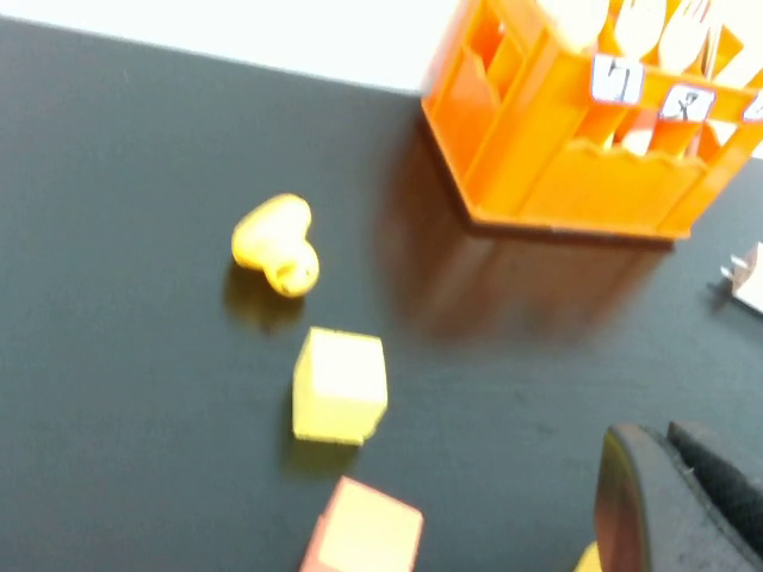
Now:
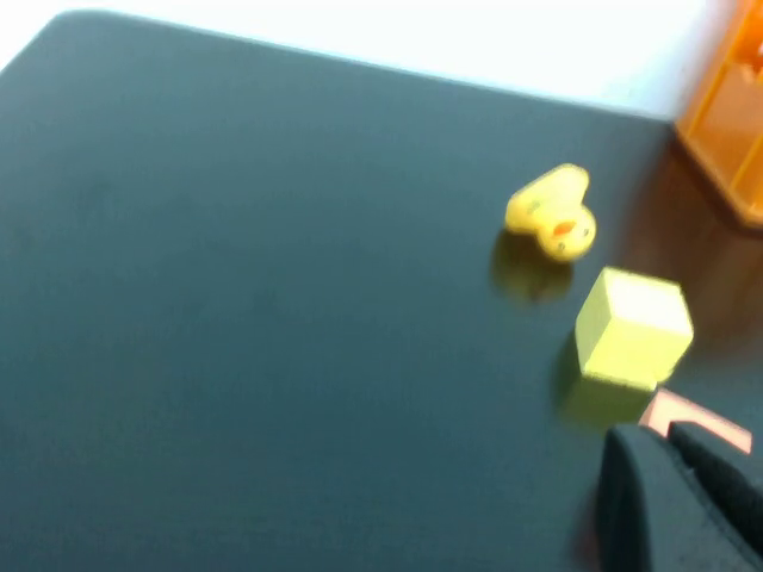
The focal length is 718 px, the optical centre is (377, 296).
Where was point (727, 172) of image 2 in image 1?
[460, 166]
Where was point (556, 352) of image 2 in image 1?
[270, 413]
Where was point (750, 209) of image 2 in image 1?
[476, 210]
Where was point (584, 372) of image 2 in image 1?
[297, 434]
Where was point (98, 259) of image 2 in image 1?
out of view
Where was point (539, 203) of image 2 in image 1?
[261, 240]
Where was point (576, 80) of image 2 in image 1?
[324, 56]
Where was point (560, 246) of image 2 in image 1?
[284, 287]
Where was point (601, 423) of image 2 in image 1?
[306, 492]
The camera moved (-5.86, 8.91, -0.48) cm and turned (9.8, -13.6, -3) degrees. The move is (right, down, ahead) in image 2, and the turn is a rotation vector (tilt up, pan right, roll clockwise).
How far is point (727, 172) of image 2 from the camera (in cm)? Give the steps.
Same point in image 1: (460, 166)
Lens distortion: small
Corrected for the turn = (460, 166) rotated by (-9.8, 13.6, 3) degrees = (642, 296)
Shift in y = 296 - 172 = 124 px
Pixels from centre = 296 - 296 = 0 px
Depth = (focal length × move down - pixels from centre × move ahead) / shift = (718 × 8.91 - 0 × (-0.48)) / 124 = (6397.38 - 0) / 124 = 6397.38 / 124 = 51.6 cm
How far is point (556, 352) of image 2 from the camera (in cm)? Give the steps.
Same point in image 1: (270, 413)
Lens distortion: small
Corrected for the turn = (270, 413) rotated by (-9.8, 13.6, 3) degrees = (431, 541)
Shift in y = 541 - 352 = 189 px
Pixels from centre = 541 - 296 = 245 px
Depth = (focal length × move down - pixels from centre × move ahead) / shift = (718 × 8.91 - 245 × (-0.48)) / 189 = (6397.38 - (-117.6)) / 189 = 6514.98 / 189 = 34.5 cm
